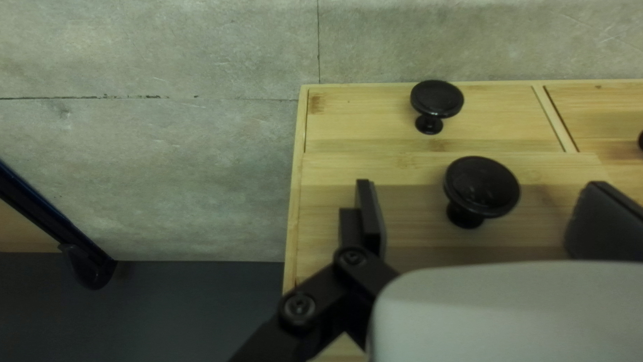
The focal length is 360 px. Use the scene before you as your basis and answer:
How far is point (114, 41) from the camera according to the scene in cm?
24.0

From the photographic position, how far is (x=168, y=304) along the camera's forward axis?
0.517 metres

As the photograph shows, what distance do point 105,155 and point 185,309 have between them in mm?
273

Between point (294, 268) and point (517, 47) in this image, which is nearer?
point (294, 268)

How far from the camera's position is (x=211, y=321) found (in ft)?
1.655

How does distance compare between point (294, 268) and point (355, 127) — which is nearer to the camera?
point (294, 268)

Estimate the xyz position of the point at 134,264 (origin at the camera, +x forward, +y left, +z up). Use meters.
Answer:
(0.544, 0.283, -0.126)

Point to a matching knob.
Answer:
[481,187]

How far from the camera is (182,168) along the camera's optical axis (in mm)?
350

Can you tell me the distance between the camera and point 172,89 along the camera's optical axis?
27.3cm

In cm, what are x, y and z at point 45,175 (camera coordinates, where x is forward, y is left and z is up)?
(36.4, 28.0, 0.5)

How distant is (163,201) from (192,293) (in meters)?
0.188

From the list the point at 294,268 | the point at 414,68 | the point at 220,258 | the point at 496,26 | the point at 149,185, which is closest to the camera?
the point at 294,268

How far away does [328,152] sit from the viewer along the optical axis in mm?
219

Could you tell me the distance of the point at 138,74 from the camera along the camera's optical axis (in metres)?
0.262

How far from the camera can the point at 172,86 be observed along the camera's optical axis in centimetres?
27.0

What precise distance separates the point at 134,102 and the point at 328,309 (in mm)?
257

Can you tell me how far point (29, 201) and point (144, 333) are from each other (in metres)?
0.231
